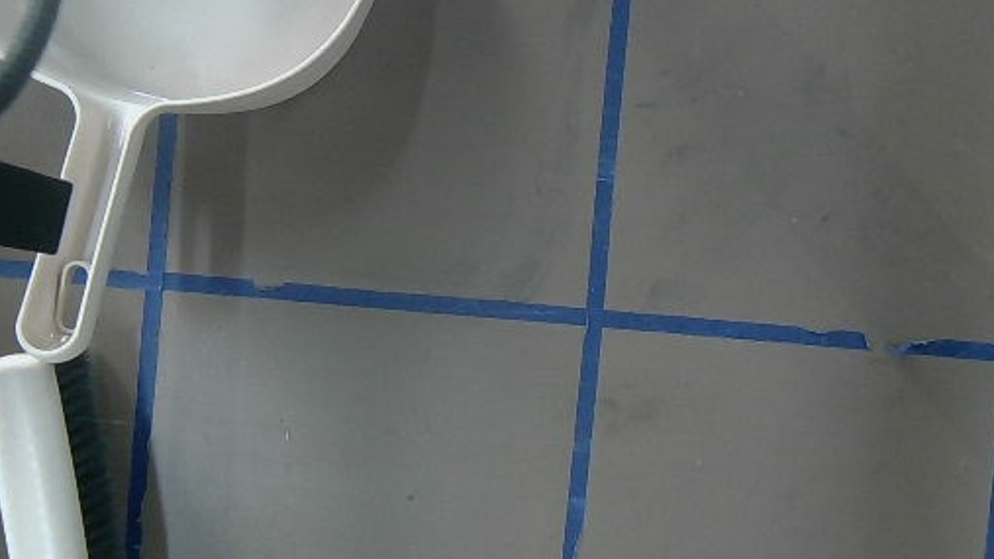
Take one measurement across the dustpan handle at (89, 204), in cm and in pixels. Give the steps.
Physical size ≈ 13.0 cm
Opposite edges: (50, 361), (114, 105)
Apparent size = sqrt((114 - 50)^2 + (361 - 105)^2) = 264 px
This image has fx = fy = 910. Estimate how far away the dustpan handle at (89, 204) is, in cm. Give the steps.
Depth = focal length * physical size / apparent size = 910 * 13.0 / 264 = 44.8 cm
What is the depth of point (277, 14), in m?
0.500
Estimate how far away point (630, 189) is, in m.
0.505
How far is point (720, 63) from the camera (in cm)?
50.4
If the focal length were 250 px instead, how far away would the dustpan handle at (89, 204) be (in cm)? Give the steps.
Depth = focal length * physical size / apparent size = 250 * 13.0 / 264 = 12.3 cm
